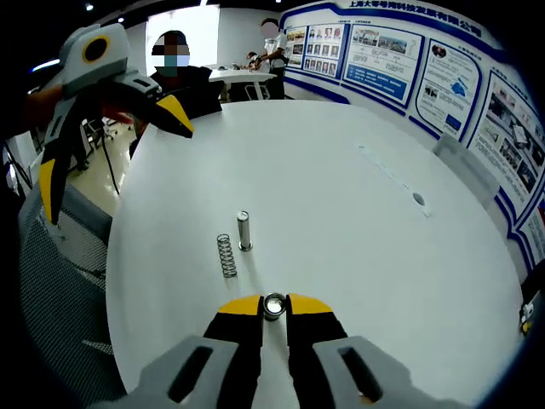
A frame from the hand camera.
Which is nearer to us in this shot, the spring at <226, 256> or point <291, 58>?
The spring at <226, 256>

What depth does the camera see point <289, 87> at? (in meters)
3.446 m

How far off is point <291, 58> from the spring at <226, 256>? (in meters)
4.439 m

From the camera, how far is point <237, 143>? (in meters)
0.388 m

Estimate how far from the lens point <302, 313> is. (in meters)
0.079 m

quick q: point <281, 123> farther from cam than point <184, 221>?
Yes

